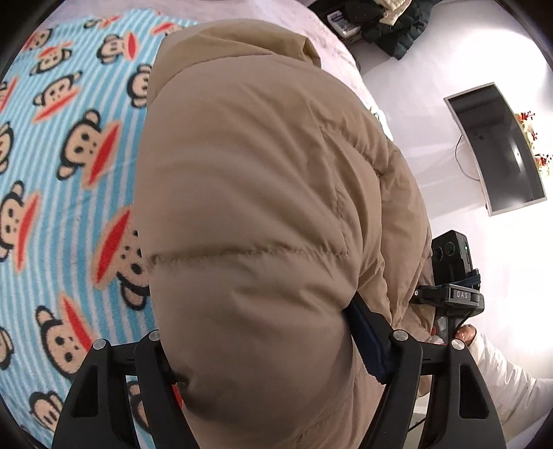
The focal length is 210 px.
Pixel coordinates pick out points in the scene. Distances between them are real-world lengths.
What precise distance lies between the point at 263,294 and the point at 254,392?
0.041 m

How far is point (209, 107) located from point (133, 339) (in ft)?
0.625

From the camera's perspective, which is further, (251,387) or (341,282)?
(341,282)

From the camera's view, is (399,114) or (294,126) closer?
(294,126)

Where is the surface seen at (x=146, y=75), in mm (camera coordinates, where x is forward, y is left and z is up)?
(181, 176, 214)

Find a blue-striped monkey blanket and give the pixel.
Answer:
(69, 179)

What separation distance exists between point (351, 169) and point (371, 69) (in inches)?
74.52

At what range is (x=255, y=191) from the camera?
0.259 feet

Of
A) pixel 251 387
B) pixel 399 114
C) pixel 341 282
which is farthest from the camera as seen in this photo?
pixel 399 114

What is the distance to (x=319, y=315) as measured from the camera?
0.083 metres

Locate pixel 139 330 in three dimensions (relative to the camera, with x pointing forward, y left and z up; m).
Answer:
(0.148, 0.125, -0.084)

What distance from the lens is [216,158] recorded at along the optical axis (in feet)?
0.256

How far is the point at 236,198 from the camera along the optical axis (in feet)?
0.251

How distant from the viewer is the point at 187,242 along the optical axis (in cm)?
7.3

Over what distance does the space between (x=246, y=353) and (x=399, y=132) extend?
155.8cm

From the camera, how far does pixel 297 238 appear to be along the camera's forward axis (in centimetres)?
8.3

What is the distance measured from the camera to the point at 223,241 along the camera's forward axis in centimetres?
7.4

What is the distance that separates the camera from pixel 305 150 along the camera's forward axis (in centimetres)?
9.3

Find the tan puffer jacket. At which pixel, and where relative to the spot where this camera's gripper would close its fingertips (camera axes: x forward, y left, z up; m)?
(249, 207), offset (-0.053, 0.011, 0.045)
